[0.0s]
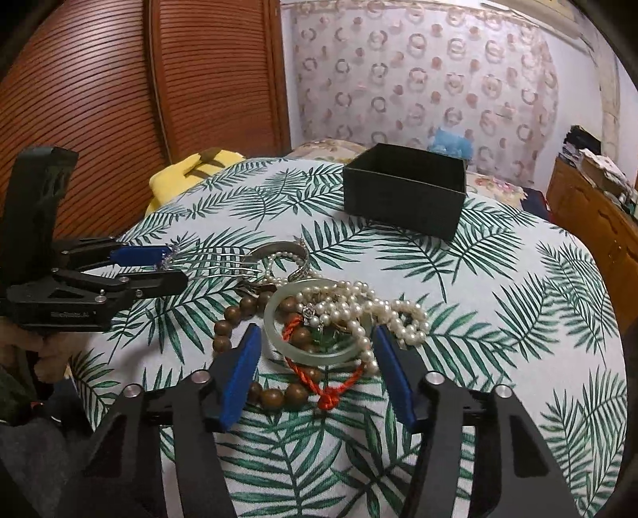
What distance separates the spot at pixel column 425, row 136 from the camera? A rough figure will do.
Close to 1711 millimeters.

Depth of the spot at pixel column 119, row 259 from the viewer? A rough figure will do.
Approximately 164 millimeters.

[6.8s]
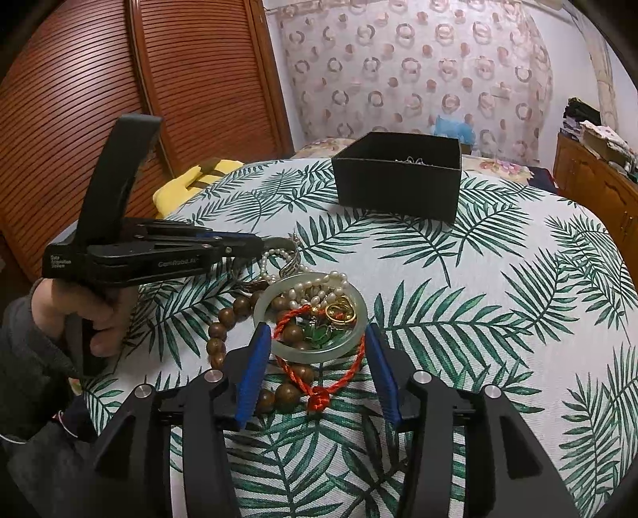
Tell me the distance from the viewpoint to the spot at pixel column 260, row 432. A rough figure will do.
It's 112 millimeters away.

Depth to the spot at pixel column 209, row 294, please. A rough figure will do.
It's roughly 201 millimeters from the lens.

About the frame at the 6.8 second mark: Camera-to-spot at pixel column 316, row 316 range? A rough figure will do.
It's roughly 153 millimeters from the lens.

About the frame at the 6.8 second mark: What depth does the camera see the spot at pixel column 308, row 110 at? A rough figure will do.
Around 1985 millimeters.

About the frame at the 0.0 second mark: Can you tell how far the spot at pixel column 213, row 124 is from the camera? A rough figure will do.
Roughly 871 millimeters from the viewpoint.

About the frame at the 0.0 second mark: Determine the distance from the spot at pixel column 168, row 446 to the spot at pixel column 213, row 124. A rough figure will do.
~1135 millimeters

